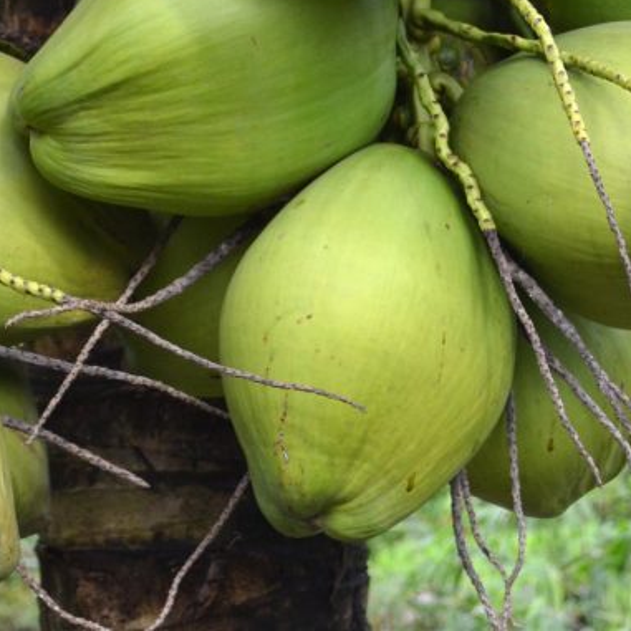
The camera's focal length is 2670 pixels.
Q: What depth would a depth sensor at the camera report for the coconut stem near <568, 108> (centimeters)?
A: 146
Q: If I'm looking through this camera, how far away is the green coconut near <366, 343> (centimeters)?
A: 148
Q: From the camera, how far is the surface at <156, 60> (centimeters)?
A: 152
